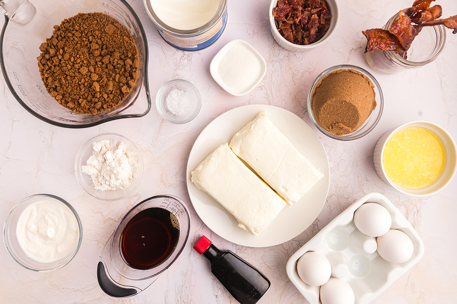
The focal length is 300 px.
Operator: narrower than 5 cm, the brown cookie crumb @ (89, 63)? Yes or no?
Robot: No.
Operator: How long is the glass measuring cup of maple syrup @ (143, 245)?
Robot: 13.9 cm.
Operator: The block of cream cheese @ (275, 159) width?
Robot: 5.3 cm.
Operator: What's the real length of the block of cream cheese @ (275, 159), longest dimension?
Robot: 10.6 cm.
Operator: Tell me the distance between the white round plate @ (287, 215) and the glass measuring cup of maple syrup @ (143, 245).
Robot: 17.7 cm.
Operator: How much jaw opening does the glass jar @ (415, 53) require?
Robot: 7.0 cm.
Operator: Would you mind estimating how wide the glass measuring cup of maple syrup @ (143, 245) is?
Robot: 7.8 cm.
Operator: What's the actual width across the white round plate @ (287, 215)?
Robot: 17.7 cm.
